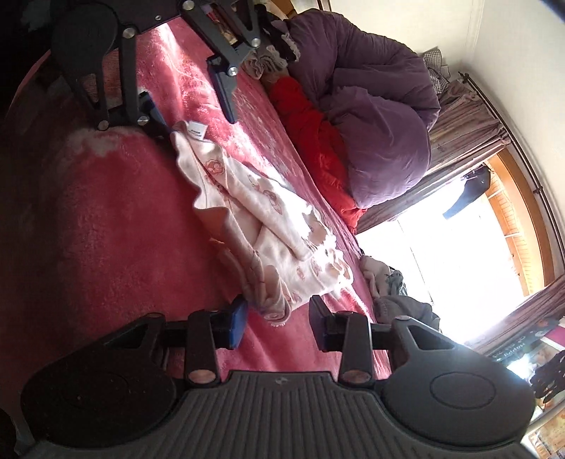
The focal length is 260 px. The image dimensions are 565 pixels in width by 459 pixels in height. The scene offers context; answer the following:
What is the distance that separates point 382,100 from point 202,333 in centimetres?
91.0

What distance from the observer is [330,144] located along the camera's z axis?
0.789 m

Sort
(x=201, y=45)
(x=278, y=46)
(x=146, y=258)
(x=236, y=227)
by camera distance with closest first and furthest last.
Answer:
(x=146, y=258) → (x=236, y=227) → (x=201, y=45) → (x=278, y=46)

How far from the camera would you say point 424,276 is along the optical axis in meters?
3.234

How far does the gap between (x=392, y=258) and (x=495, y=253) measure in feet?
5.326

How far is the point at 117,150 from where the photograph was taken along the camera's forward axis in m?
0.126

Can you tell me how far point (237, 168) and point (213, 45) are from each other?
12.9cm

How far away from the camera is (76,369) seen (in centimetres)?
4.7

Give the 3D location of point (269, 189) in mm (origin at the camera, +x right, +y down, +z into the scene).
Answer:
(-9, -55, 294)

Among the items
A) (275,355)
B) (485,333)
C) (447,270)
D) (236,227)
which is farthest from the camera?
(447,270)

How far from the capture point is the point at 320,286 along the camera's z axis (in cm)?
31.3

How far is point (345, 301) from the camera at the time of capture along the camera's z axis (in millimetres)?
413

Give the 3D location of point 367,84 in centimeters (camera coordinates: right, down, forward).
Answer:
(32.9, -56.4, 80.9)

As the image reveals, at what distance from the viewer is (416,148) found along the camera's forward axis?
0.761 m

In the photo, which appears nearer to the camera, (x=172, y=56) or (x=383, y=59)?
(x=172, y=56)

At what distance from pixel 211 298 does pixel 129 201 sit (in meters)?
0.071

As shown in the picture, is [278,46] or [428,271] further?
[428,271]

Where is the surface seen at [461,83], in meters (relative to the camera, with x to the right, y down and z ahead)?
(1.929, -1.630, 1.909)

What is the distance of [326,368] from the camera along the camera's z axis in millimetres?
237

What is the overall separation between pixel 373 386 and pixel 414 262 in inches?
148.25

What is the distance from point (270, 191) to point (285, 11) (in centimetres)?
137.8

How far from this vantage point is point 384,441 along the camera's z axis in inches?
1.39
